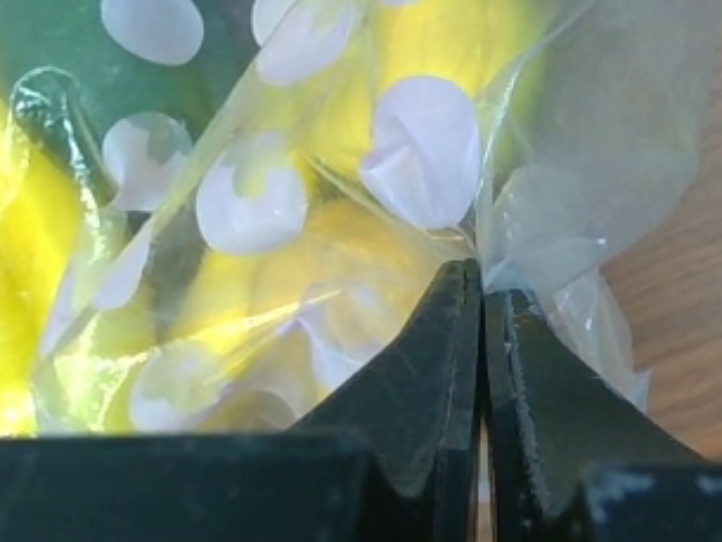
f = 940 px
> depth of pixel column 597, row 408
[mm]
87 mm.
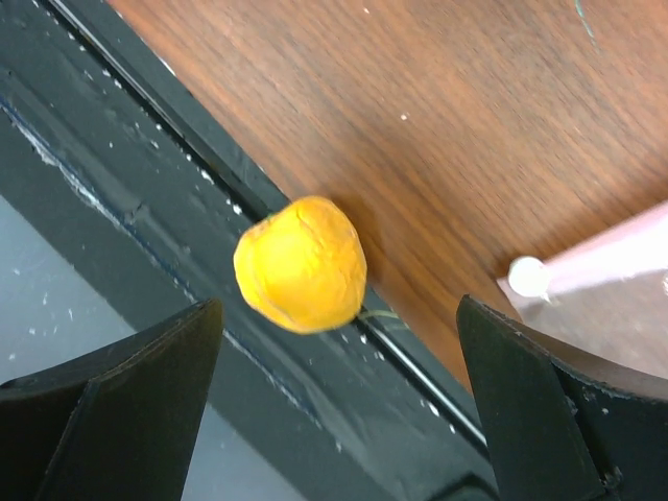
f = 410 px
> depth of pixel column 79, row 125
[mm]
227 mm.
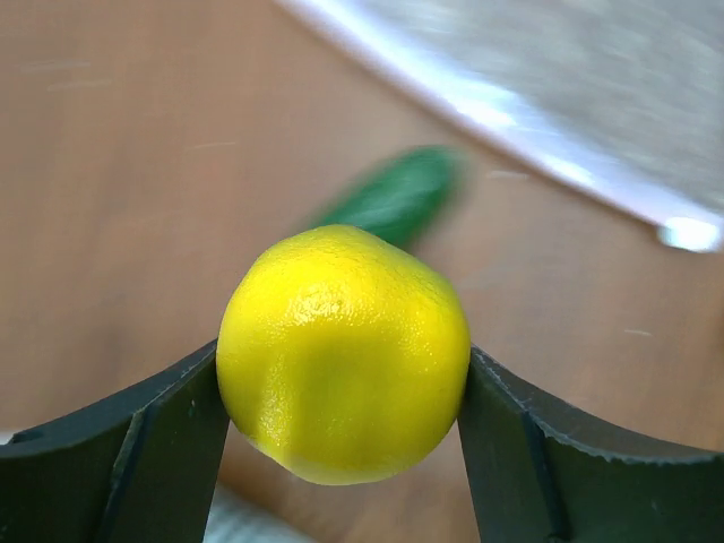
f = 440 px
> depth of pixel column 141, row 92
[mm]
283 mm.
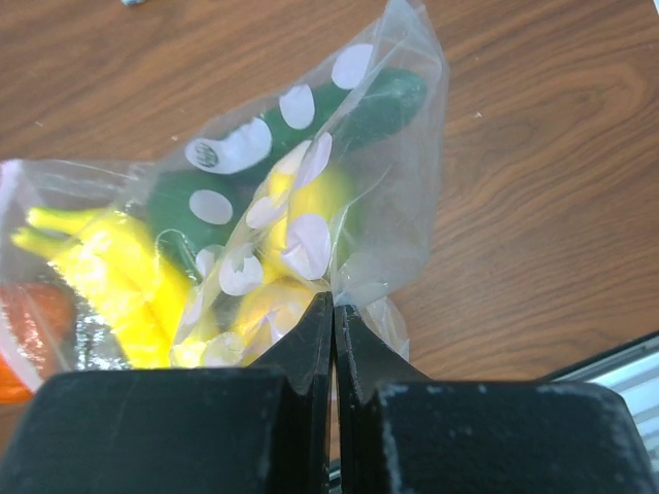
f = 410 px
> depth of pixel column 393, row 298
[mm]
314 mm.
